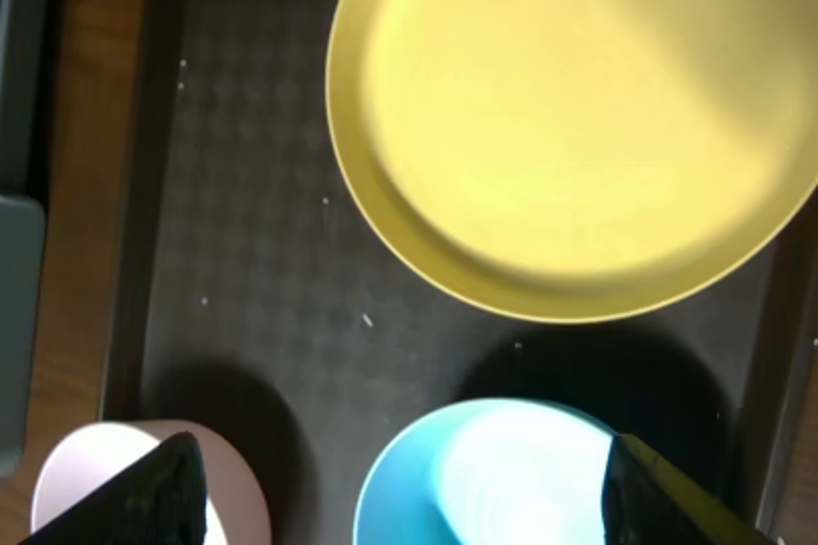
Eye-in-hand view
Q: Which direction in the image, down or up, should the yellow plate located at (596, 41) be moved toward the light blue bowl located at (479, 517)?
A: down
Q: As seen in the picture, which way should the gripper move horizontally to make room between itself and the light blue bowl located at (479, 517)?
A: left
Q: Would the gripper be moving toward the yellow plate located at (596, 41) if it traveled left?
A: no
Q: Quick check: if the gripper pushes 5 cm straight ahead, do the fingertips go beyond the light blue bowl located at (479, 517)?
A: no
